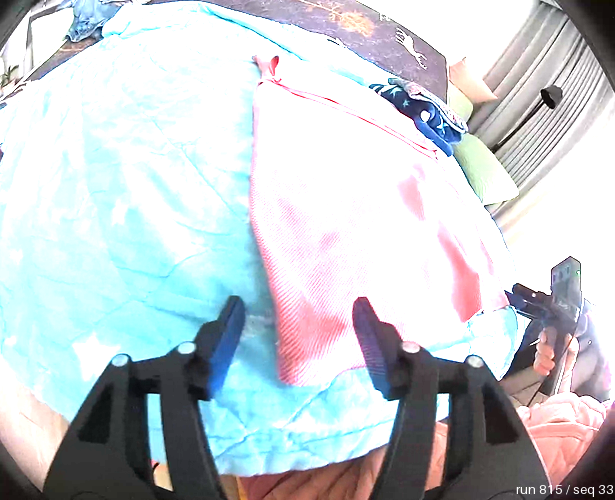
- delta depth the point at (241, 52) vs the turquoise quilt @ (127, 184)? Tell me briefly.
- About 24.1 centimetres.
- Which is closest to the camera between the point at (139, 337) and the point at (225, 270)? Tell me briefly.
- I'd say the point at (139, 337).
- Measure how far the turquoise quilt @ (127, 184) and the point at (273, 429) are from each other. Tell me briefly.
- About 17.5 centimetres.
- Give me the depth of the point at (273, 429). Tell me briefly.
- 8.8 centimetres or so.
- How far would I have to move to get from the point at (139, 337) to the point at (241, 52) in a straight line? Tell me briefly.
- roughly 53.8 centimetres
